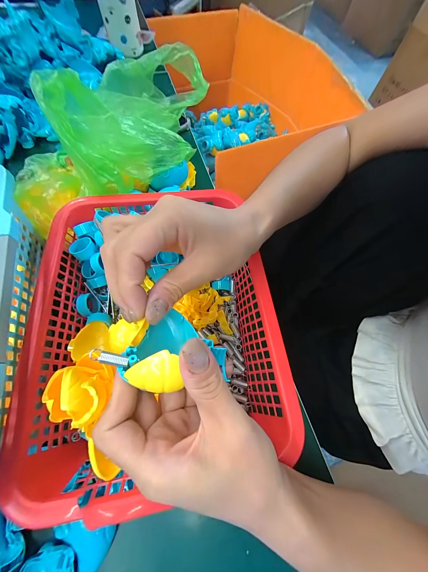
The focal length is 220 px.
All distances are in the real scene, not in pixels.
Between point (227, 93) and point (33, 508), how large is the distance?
1.283m

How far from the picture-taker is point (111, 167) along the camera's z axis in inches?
9.48

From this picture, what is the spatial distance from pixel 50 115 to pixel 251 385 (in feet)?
1.060

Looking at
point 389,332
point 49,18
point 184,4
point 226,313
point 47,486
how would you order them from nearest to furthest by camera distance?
point 47,486
point 226,313
point 389,332
point 49,18
point 184,4

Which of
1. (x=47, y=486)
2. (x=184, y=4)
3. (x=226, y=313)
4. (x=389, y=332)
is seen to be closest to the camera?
(x=47, y=486)

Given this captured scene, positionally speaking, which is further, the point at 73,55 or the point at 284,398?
the point at 73,55

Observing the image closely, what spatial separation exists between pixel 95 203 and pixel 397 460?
50.8cm

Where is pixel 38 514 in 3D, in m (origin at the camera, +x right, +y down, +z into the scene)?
(-0.111, 0.145, 0.138)

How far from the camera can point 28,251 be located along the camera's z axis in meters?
0.230

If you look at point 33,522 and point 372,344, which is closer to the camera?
point 33,522

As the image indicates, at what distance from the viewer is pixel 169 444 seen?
0.387 feet

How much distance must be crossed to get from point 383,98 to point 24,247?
1.963 m

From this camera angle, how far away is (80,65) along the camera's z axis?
42.4 cm

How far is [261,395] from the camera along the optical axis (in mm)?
212

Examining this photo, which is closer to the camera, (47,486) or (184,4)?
(47,486)

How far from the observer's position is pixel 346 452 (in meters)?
0.363

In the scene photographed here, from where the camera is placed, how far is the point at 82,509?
5.62 inches

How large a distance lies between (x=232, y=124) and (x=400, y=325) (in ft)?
2.227

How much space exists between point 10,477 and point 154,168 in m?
0.313

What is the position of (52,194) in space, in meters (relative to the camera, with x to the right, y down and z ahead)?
(-0.191, -0.108, 0.257)

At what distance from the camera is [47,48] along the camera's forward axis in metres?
0.392

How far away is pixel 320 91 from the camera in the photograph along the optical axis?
2.576 ft

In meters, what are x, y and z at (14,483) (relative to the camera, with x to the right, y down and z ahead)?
(-0.132, 0.131, 0.144)
